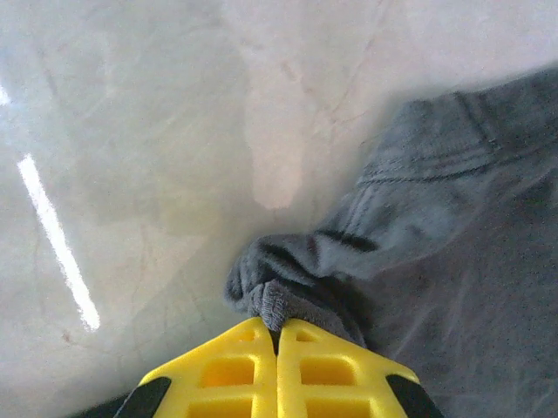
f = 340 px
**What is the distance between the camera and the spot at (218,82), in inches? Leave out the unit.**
3.5

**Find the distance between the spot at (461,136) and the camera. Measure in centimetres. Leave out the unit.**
10.2

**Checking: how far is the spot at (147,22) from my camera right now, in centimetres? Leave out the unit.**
7.9

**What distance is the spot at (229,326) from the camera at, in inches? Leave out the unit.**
5.2

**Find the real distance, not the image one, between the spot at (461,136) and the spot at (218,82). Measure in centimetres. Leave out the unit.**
7.3

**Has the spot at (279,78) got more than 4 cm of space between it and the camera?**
Yes

